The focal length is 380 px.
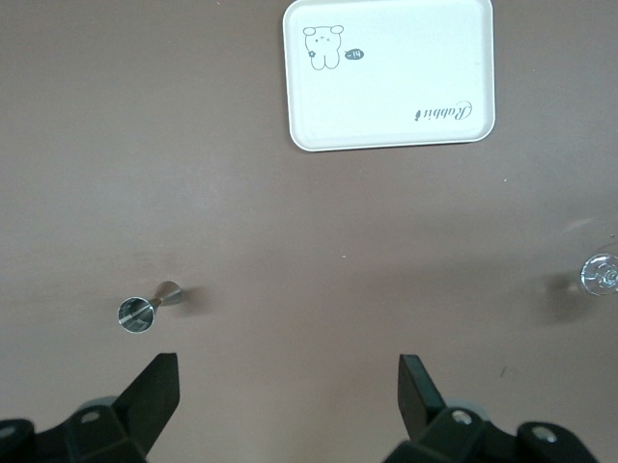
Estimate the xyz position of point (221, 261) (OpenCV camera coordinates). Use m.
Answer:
(-0.142, 0.041, 0.586)

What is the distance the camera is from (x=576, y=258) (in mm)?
586

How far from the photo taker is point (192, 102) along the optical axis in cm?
56.4

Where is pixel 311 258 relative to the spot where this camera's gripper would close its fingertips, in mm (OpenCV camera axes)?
(9, -27, 421)

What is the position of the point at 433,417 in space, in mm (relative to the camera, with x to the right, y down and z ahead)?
(37, 55, 113)

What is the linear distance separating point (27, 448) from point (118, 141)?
559mm

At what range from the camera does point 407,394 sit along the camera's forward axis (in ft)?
0.473

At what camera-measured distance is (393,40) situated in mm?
554

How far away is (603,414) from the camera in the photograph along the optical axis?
609 millimetres

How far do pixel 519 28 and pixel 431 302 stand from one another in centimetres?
43.4

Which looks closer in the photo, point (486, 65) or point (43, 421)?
point (486, 65)

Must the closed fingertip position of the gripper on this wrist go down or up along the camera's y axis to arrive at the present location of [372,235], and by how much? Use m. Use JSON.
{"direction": "up", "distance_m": 0.062}

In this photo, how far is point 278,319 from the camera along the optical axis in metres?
0.595

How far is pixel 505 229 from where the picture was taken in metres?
0.582

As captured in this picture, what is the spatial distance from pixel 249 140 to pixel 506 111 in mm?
393

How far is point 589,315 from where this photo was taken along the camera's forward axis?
595mm

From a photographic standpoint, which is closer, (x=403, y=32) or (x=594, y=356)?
(x=403, y=32)

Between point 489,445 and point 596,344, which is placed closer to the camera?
point 489,445

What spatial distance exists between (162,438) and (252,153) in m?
0.488

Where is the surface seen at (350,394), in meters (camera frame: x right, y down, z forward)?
(0.062, 0.258, 0.606)

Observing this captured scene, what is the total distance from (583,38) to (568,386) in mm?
544

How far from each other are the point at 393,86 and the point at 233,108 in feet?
0.799

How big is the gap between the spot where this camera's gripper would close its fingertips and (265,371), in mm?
470

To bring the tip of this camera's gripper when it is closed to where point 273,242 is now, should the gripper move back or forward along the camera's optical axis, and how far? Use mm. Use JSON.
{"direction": "forward", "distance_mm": 419}

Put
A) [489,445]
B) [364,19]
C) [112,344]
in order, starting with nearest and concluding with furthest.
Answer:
[489,445], [364,19], [112,344]

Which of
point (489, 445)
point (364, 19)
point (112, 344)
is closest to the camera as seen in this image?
point (489, 445)

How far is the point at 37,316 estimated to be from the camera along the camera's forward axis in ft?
1.949
